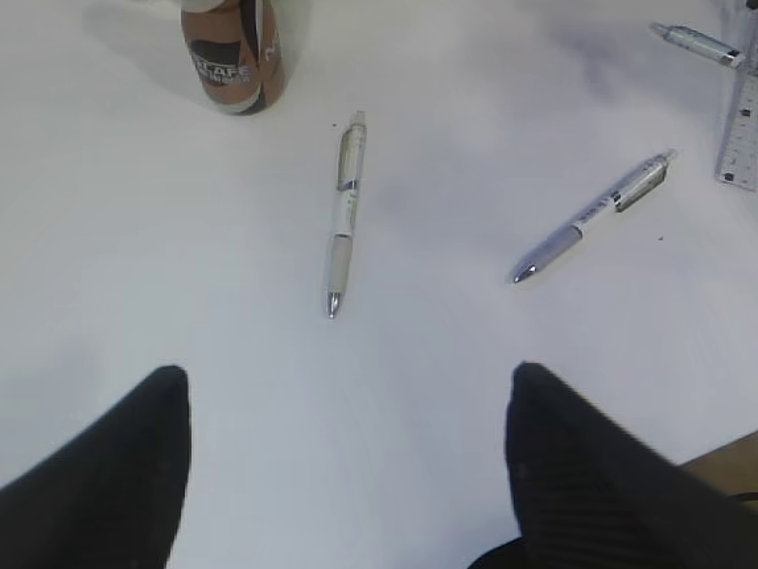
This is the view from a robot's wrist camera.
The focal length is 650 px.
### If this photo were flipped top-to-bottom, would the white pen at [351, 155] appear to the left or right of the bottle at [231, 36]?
right

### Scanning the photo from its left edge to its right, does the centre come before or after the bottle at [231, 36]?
after

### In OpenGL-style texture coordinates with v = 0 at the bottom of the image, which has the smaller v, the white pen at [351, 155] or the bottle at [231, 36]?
the white pen

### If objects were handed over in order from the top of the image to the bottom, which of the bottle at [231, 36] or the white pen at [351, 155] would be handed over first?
the bottle

